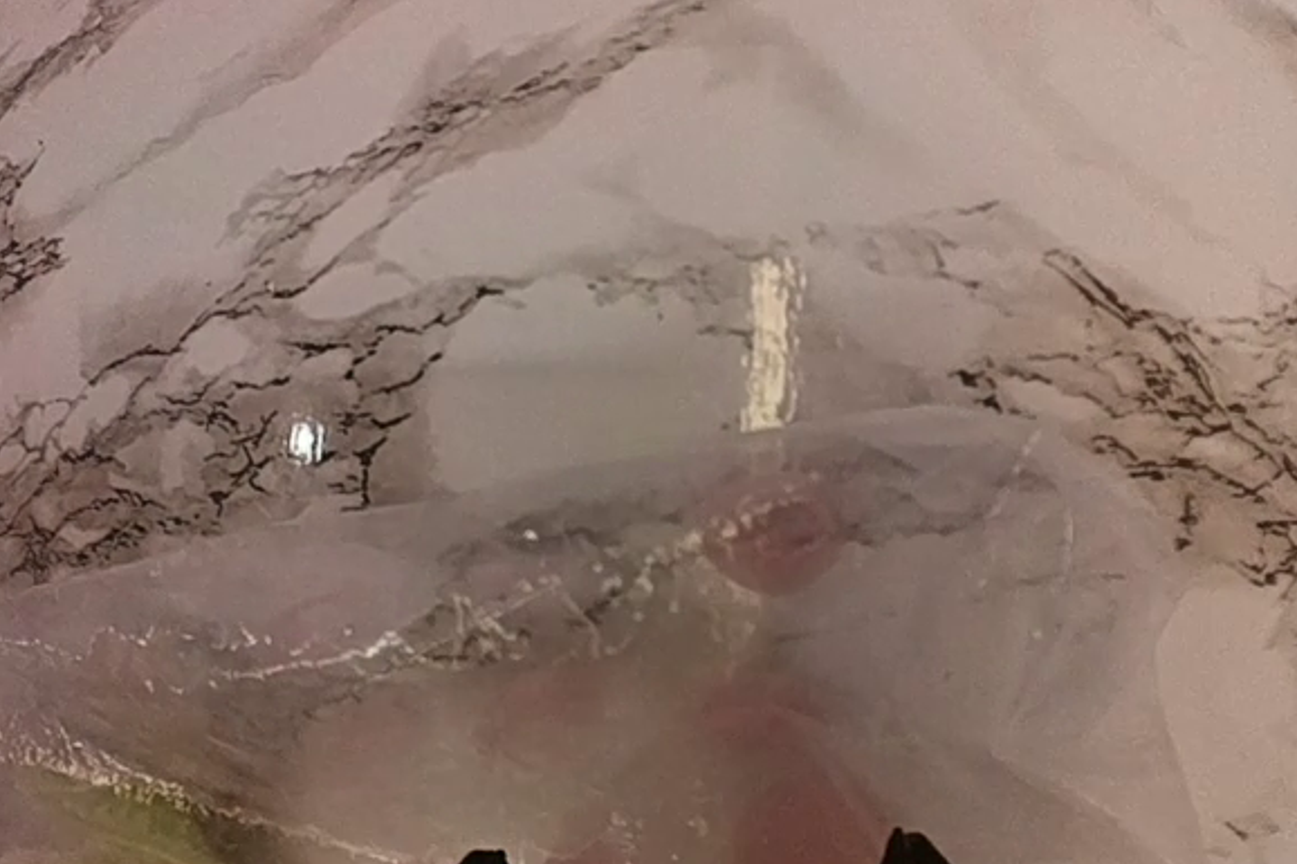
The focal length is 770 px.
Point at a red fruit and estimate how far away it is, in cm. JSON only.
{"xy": [773, 530], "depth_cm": 13.0}
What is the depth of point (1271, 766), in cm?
11.0
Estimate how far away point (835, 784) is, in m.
0.12
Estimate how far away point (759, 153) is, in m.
0.14
